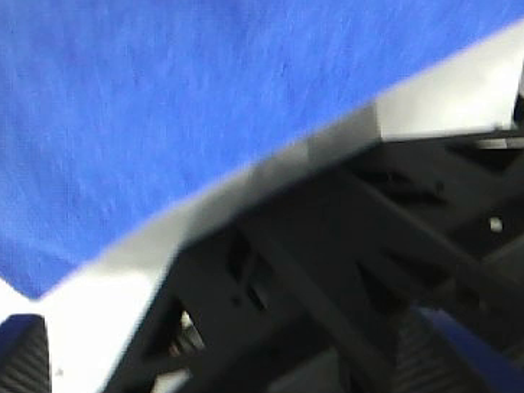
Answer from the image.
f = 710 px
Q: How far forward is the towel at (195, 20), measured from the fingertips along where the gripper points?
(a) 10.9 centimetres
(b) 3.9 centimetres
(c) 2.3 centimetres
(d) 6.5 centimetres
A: (d) 6.5 centimetres
